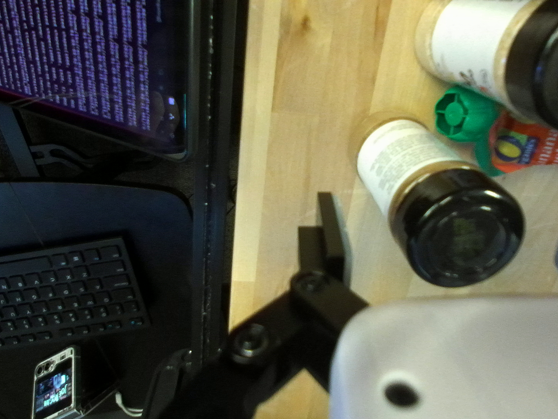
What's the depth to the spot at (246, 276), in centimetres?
28.3 cm from the camera.

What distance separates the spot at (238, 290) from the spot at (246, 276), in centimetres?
It comes to 1.3 cm.

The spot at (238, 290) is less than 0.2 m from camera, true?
no

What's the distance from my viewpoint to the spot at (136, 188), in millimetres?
Its depth is about 458 mm.

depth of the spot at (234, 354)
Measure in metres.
Roughly 0.102 m from the viewpoint.

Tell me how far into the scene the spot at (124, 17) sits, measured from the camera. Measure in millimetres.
The depth is 200 mm.

